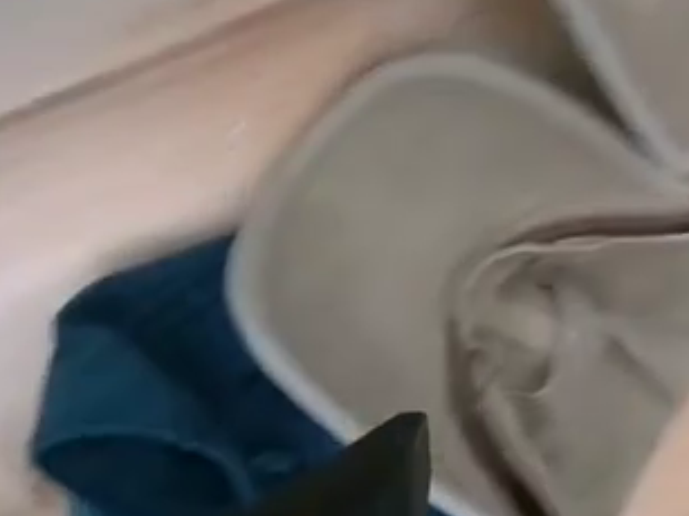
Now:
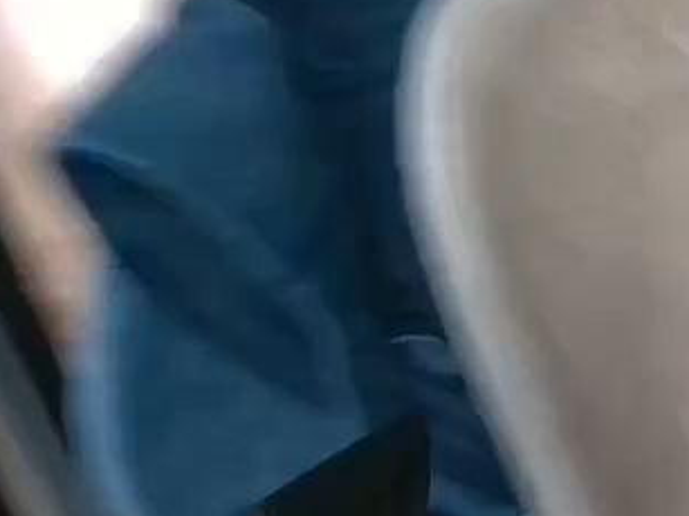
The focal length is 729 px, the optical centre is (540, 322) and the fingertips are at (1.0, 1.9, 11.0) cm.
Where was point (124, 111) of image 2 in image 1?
[68, 411]
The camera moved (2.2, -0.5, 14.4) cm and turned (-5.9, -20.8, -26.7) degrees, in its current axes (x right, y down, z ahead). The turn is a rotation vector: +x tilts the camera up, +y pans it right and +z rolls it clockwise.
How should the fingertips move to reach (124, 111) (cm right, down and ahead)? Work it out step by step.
In image 1: (68, 411)
Lens distortion: small
With the camera's turn undone = (68, 411) rotated by (5.9, 20.8, 26.7) degrees = (399, 195)
Disparity in x = 399 - 124 = 275 px
Pixels from centre = 399 - 540 = -141 px
Depth = (focal length · move right - pixels from centre · move ahead) / disparity = (729 · 2.2 - (-141) · 14.4) / 275 = (1603.8 - (-2030.4)) / 275 = 3634.2 / 275 = 13.2 cm
Right of the camera = (x - centre x) · depth / focal length = (124 - 540) · 13.2 / 729 = -7.5 cm
Down from the camera = (y - centre y) · depth / focal length = (111 - 322) · 13.2 / 729 = -3.8 cm
From the fingertips = (right, down, depth) - fingertips = (-7.5, -3.8, 13.2) - (1.0, 1.9, 11.0) = (-8.5, -5.7, 2.2) cm
Between the fingers? no
